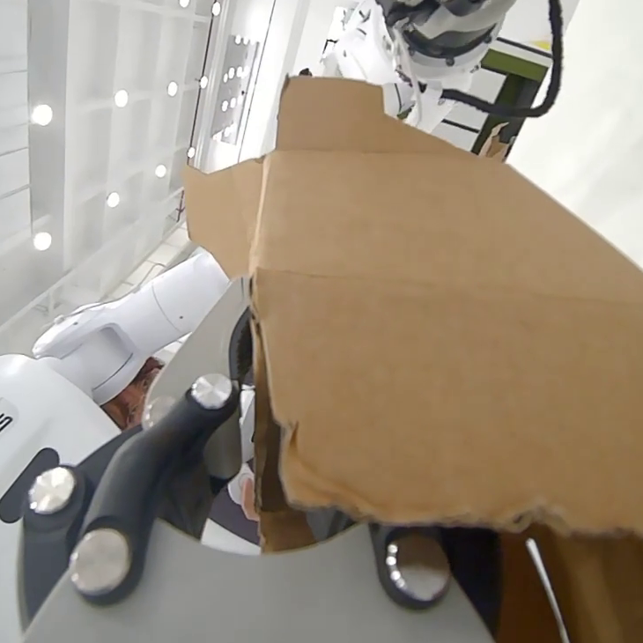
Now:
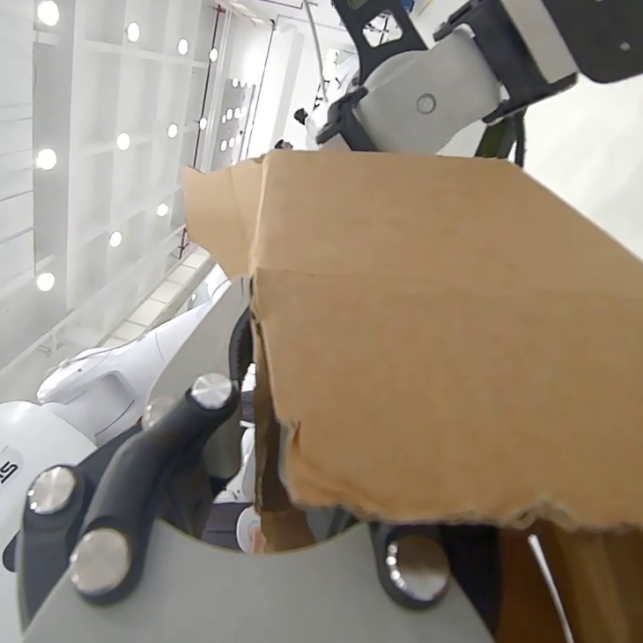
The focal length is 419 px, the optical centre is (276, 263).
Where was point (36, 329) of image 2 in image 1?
[34, 288]
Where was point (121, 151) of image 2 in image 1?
[118, 109]
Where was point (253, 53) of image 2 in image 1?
[257, 8]
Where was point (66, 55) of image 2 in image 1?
[62, 5]
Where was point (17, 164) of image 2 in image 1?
[12, 119]
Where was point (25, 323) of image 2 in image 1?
[23, 282]
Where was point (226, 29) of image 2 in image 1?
out of view
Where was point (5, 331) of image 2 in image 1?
[3, 289]
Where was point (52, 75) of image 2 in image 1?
[48, 26]
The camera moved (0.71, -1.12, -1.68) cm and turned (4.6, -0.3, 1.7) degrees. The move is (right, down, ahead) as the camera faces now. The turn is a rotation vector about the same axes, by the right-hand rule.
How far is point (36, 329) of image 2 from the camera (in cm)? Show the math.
Match in image 1: (34, 288)
Lens distortion: small
With the camera's turn undone = (34, 288) rotated by (-4.6, 0.3, -1.7) degrees = (36, 329)
Disparity in x = 36 - 36 = 0 px, too small to triangulate
Depth ≈ 511.2 cm
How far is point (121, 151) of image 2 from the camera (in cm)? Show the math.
Match in image 1: (118, 109)
Lens distortion: small
With the camera's turn undone = (118, 109) rotated by (-4.6, 0.3, -1.7) degrees = (121, 151)
Disparity in x = 121 - 121 = 0 px, too small to triangulate
Depth ≈ 582.8 cm
